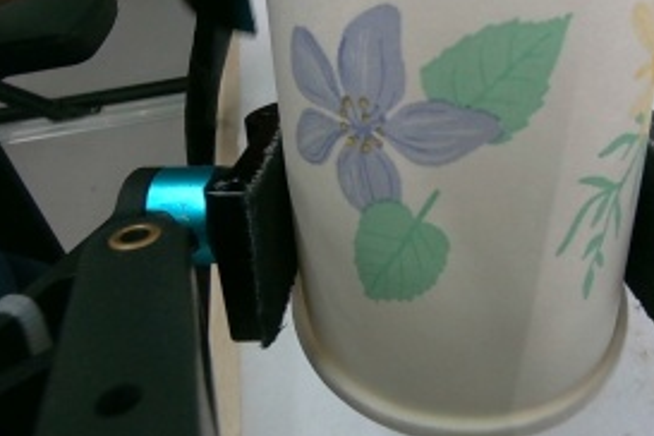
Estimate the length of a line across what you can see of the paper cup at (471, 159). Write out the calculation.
True span ~ 5.5 cm
Edges: (286, 159), (640, 159)
Span in the image = 640 - 286 = 354 px
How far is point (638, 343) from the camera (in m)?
0.188
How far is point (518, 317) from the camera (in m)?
0.079
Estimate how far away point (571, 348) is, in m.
0.085
